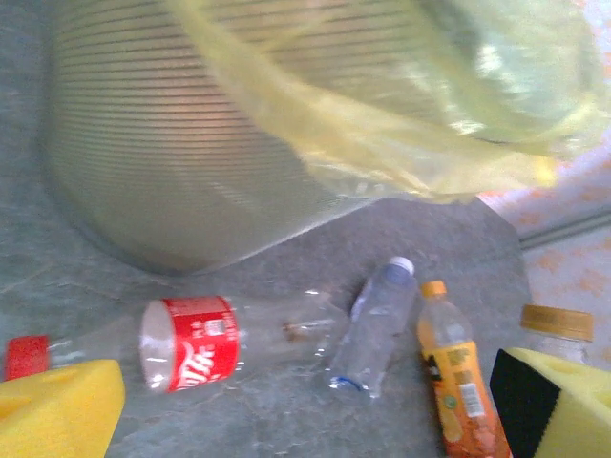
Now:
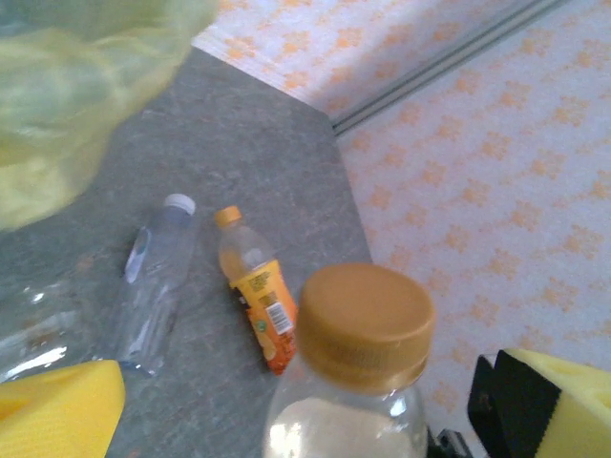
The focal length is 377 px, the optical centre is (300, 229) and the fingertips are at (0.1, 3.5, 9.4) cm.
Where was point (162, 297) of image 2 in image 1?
[376, 341]
